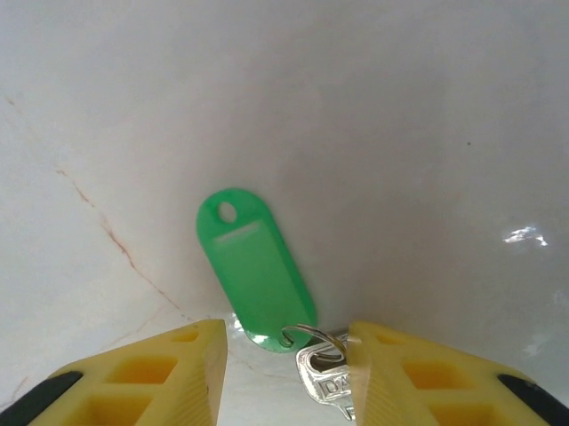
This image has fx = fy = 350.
The camera sees the oval bright-green tag at (x=255, y=270) at a depth of 9 cm.
Seen from the camera, the spot at pixel (x=346, y=115) lies at a depth of 8 cm.
The distance between the lens and the spot at pixel (x=358, y=180) is 8 cm.
Weighing the spot at pixel (x=380, y=366) against the spot at pixel (x=307, y=394) for camera distance, the nearer is the spot at pixel (x=380, y=366).
The z-distance from the camera to the spot at pixel (x=244, y=181) is 9 cm.
The spot at pixel (x=160, y=48) appears at a camera distance of 9 cm.
